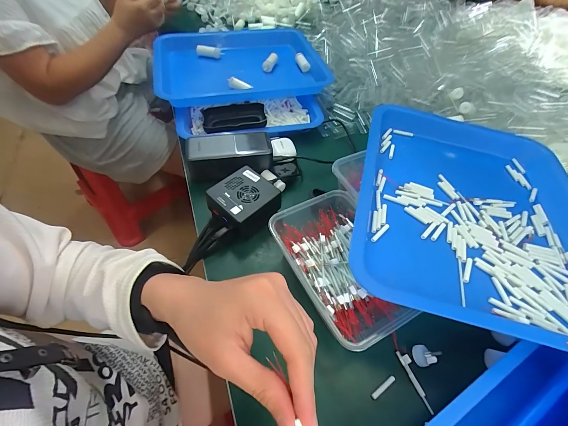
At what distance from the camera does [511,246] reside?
314mm

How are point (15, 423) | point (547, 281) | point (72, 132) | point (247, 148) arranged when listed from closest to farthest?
1. point (15, 423)
2. point (547, 281)
3. point (247, 148)
4. point (72, 132)

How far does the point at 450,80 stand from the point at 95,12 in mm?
833

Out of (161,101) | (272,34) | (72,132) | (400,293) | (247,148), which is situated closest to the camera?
(400,293)

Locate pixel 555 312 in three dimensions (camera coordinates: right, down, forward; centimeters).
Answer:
(25.6, 9.3, 26.5)

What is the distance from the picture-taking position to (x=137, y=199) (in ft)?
3.977

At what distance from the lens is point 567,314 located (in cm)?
26.5

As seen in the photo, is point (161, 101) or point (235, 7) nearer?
point (235, 7)

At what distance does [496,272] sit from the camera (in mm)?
290

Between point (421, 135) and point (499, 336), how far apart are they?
293mm

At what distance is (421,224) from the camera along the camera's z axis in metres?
0.329

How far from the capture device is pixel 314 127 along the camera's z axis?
19.93 inches

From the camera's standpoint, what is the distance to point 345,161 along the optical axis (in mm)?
407

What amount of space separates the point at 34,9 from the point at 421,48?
77.8 centimetres

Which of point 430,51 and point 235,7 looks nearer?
point 430,51

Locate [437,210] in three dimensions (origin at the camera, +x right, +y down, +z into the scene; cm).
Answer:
(18.7, -0.3, 34.3)

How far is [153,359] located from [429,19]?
1.073 meters

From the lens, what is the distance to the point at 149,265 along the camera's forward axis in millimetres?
233

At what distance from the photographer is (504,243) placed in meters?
0.317

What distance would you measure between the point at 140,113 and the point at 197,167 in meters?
0.537

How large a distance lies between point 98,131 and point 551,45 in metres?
1.159

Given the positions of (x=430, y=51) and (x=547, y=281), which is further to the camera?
(x=430, y=51)

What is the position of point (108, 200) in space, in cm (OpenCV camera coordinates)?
(-74.6, -5.3, 119.4)
